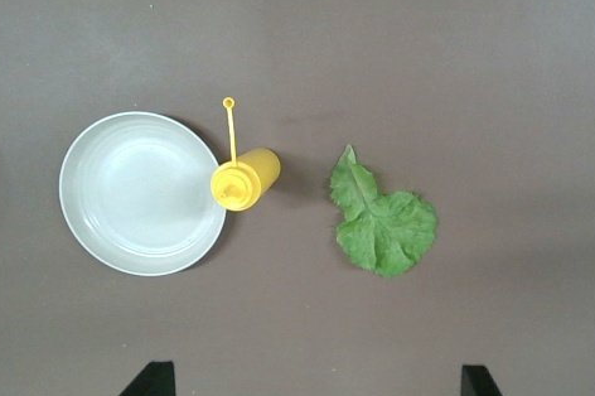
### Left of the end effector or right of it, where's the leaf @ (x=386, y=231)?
right

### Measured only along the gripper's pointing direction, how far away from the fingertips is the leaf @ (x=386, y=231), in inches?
roughly 17.2 in

